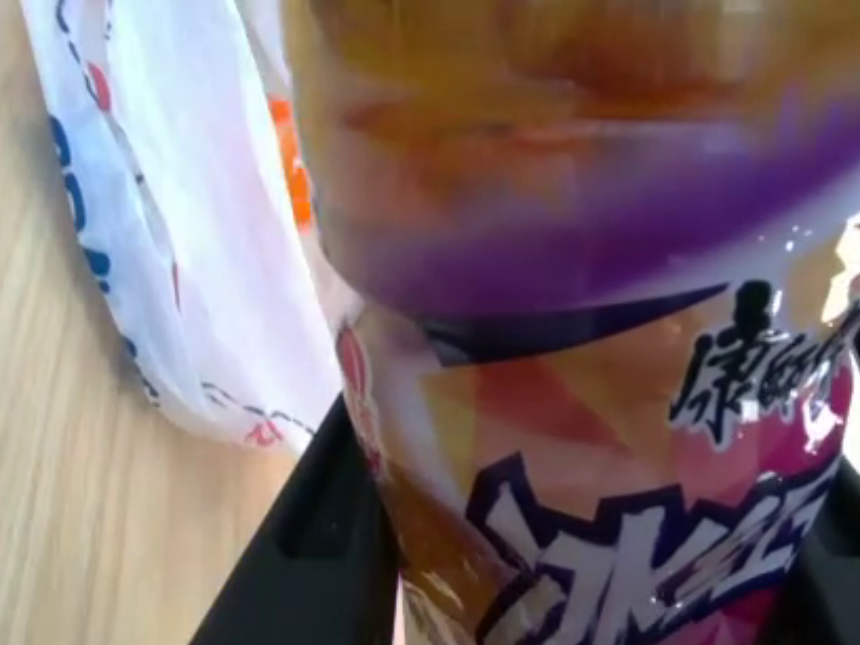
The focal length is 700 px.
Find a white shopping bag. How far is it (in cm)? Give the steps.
Position in the image: (148, 76)
Endpoints: (82, 246), (286, 192)
Size in the image = sqrt((286 - 82)**2 + (246 - 192)**2) = 211 px
Real size ~ 6.4 cm
Distance = focal length * real size / size in the image = 700 * 6.4 / 211 = 21.2 cm
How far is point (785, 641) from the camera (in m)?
0.08
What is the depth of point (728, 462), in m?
0.07
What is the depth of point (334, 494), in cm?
9.1
